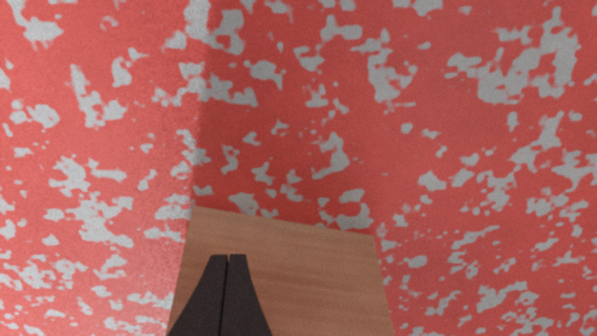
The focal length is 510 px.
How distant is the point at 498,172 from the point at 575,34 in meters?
0.045

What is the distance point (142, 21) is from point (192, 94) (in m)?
0.023

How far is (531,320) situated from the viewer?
0.655 feet

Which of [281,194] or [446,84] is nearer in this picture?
[446,84]

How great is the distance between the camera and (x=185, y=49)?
0.131 m

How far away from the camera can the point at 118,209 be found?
16.1 cm

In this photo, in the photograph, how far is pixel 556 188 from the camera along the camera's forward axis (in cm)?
16.1

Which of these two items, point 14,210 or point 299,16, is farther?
point 14,210

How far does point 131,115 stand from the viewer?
0.464 ft

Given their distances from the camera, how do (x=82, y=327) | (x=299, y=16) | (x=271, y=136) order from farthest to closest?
(x=82, y=327)
(x=271, y=136)
(x=299, y=16)

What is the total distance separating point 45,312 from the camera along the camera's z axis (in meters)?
0.189

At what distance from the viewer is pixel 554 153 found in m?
0.153

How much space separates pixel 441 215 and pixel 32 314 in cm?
15.2

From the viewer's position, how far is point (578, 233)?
0.173 metres

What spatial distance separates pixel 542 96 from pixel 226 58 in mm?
87

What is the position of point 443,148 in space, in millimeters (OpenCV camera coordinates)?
(43, -6, 151)

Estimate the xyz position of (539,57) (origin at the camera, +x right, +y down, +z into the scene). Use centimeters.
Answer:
(6.3, -2.9, 13.5)
